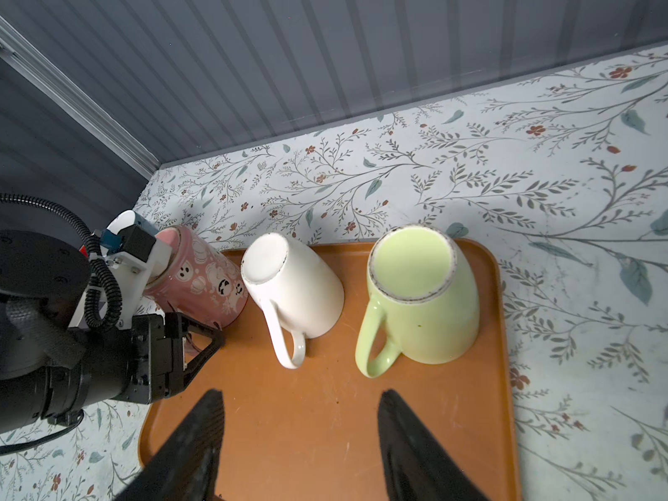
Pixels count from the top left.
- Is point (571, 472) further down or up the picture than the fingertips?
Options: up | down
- down
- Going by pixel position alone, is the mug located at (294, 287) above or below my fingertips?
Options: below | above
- above
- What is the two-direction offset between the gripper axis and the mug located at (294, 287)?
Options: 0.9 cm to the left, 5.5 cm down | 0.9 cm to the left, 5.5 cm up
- 0.9 cm to the left, 5.5 cm down
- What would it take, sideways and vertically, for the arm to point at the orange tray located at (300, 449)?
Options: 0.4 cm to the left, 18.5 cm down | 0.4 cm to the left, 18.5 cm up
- 0.4 cm to the left, 18.5 cm down
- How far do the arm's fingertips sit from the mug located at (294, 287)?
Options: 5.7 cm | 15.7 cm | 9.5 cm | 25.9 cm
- 15.7 cm
